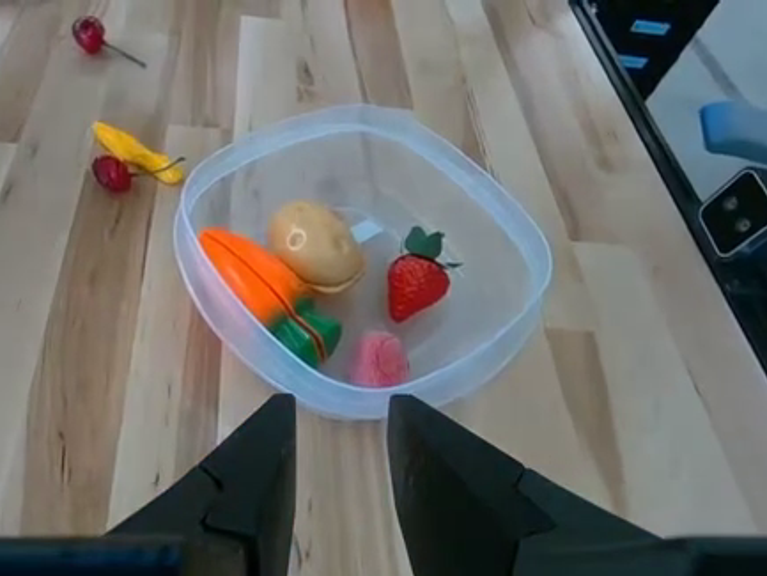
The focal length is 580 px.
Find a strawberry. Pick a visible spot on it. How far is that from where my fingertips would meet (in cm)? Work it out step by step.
Where the fingertips would meet: at (353, 425), depth ~ 11.0 cm
Strawberry: at (415, 275), depth ~ 29.1 cm
Forward = object depth - fingertip depth = 29.1 - 11.0 = 18.1 cm
Right of the fingertips ~ 4.8 cm
Down from the fingertips ~ -4.4 cm
Distance = sqrt(forward**2 + right**2 + down**2) = sqrt(18.1**2 + 4.8**2 + (-4.4)**2) = 19.2 cm
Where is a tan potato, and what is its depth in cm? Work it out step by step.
Pixel: (314, 245)
Edge pixels: (280, 210), (357, 281)
Size in the image = sqrt((357 - 280)**2 + (281 - 210)**2) = 105 px
Actual size ~ 5.6 cm
Distance from the camera = focal length * actual size / size in the image = 580 * 5.6 / 105 = 30.9 cm
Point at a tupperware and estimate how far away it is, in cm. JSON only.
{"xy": [353, 158], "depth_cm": 36.9}
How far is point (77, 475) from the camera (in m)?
0.252
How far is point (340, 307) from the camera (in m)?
0.316
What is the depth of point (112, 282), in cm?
30.9
